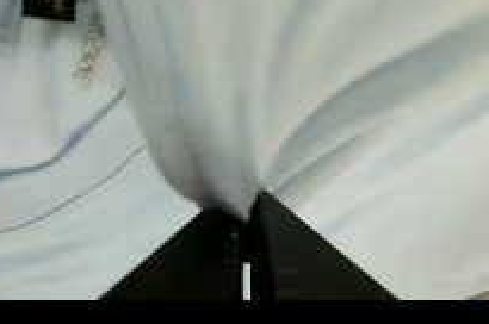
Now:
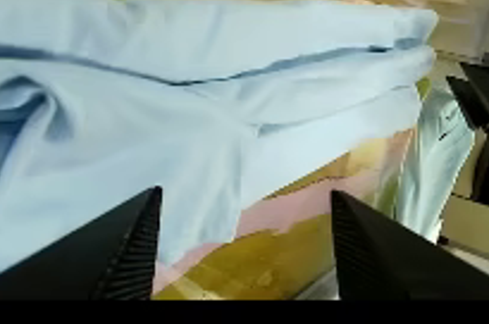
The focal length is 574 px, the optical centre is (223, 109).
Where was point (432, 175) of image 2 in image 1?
out of view
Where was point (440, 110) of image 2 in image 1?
out of view
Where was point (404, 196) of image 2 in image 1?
out of view
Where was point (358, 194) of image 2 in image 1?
out of view
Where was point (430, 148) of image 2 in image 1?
out of view
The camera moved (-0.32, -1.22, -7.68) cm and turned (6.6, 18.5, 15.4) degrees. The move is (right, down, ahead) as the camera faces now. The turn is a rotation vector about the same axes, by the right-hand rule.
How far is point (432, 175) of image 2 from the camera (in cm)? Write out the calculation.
Same point in image 1: out of view, so can't triangulate
Depth: about 86.2 cm
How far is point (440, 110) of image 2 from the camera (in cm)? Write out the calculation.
Same point in image 1: out of view, so can't triangulate
Depth: about 81.2 cm
